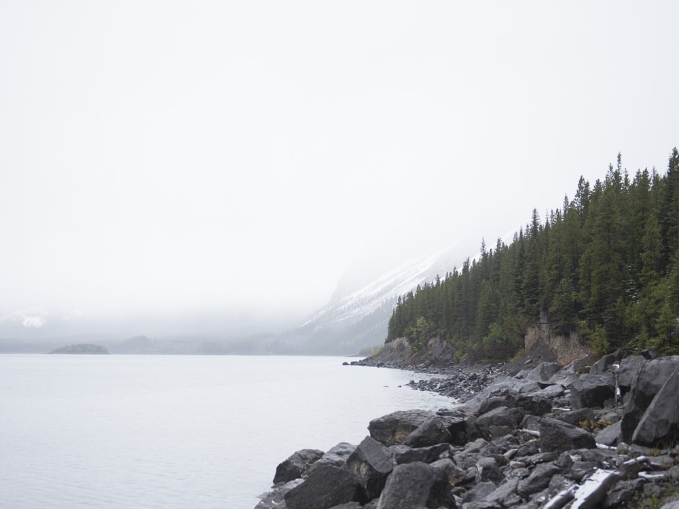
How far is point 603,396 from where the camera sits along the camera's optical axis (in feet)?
88.1

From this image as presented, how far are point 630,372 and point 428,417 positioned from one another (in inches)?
341

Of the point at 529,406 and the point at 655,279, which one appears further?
the point at 655,279

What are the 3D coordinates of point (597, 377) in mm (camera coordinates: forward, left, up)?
(28687, -12252, -5903)

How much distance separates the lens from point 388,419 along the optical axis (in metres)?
27.8

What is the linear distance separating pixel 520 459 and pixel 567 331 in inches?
2460

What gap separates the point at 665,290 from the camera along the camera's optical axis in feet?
168

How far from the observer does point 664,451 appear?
14.9m

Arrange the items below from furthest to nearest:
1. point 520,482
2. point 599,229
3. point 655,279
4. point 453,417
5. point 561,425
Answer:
point 599,229 > point 655,279 > point 453,417 > point 561,425 > point 520,482

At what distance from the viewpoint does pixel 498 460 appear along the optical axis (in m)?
19.9

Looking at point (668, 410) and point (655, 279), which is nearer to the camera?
point (668, 410)

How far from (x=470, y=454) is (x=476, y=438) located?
12.9 ft

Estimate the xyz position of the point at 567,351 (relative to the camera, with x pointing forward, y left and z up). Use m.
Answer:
(75.20, -28.40, -12.28)

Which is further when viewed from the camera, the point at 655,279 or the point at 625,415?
the point at 655,279

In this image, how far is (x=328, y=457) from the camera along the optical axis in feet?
75.5

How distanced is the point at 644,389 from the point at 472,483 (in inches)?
232

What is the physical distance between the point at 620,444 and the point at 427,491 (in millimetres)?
5669

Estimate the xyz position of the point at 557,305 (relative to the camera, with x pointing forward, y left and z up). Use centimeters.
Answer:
(7670, -2775, -653)

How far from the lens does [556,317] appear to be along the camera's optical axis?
265 ft

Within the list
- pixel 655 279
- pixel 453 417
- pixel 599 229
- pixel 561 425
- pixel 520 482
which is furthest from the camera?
pixel 599 229

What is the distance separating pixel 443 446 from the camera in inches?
873

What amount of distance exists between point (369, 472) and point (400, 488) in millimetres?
3226

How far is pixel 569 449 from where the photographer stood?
1728 cm
